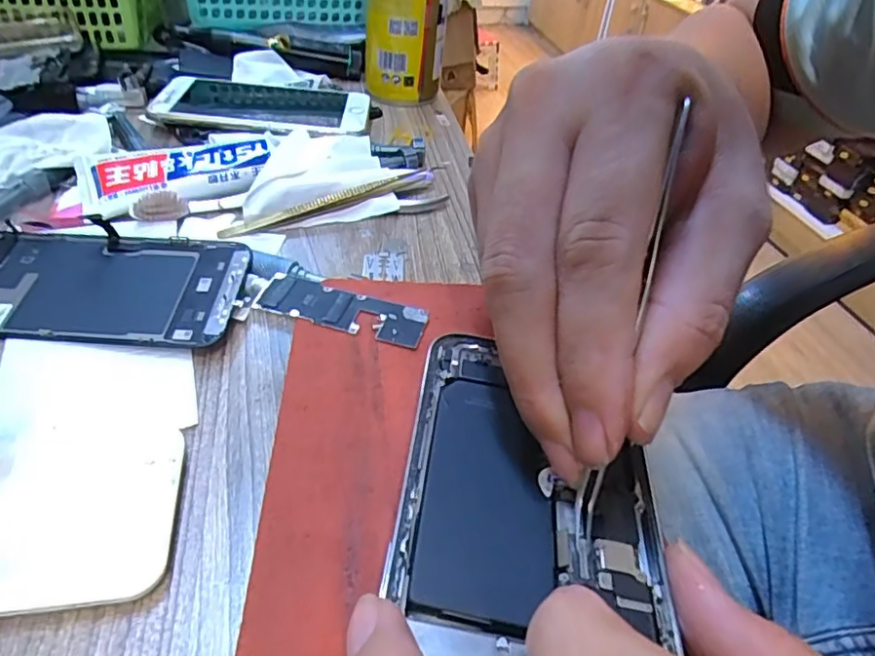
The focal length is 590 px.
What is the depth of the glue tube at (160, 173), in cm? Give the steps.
Endpoints: (77, 185), (271, 155)
Physical span ≈ 11.4 cm
Apparent span = √((271 - 77)² + (185 - 155)²) = 196 px
Depth = focal length · physical span / apparent span = 590 · 11.4 / 196 = 34.3 cm
